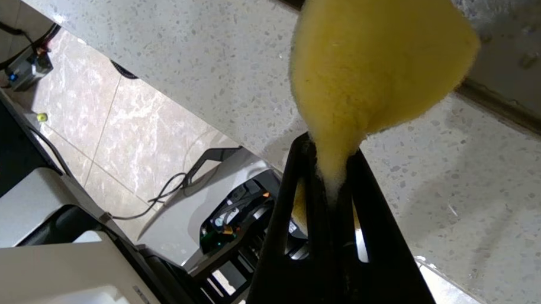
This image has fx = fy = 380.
(1) How far is the sponge seen at <381, 48> from me, looking through this camera in millimeters? Reply in plain English.
Solution: Around 103mm.
(2) Need depth of point <129, 213> from the camera. Answer in millimeters. Reply in plain English.
Solution: It's about 1503mm away.
(3) Point <435, 131>: more than 500mm from the lens or not?
Solution: Nope
(4) Can you measure point <426, 147> to the sponge seen at <381, 48> in millimeters? Reply in plain English.
Solution: Estimated: 139mm.
(5) Tell me if point <115, 27> is farther away than point <508, 137>.
Solution: Yep
